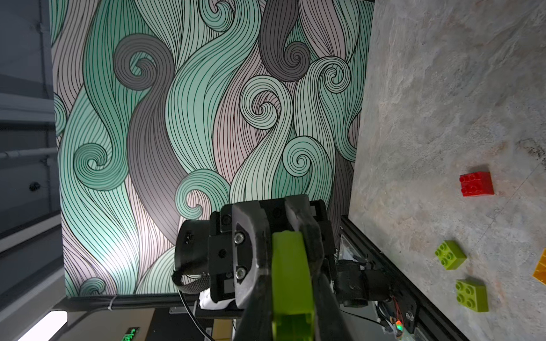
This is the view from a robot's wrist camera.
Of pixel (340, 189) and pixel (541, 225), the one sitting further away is pixel (340, 189).
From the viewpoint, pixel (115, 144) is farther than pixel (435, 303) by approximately 13in.
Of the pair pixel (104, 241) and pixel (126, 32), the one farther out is pixel (104, 241).
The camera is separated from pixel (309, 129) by 29in.
